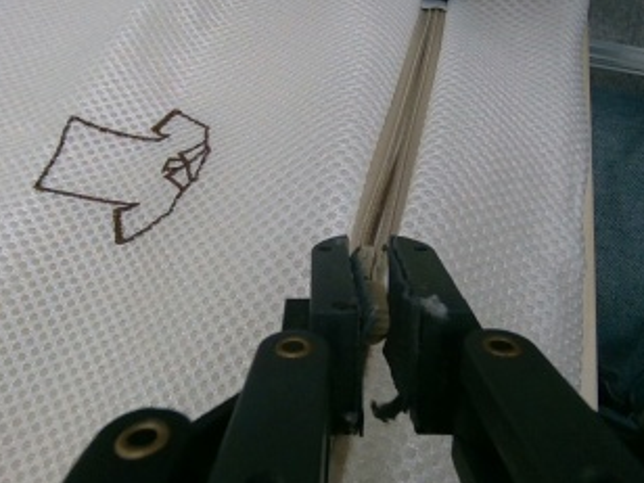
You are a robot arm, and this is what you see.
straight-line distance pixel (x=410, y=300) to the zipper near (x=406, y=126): 0.111m.
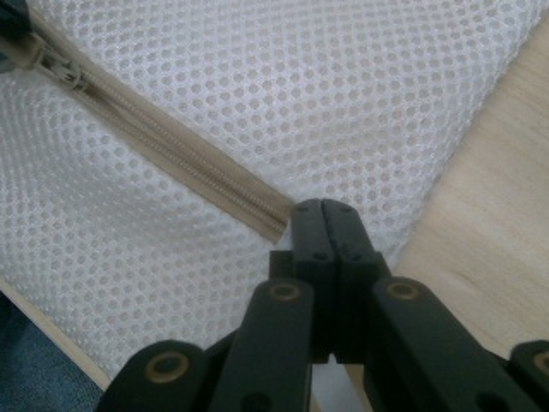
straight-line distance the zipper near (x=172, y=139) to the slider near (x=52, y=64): 0.050m.
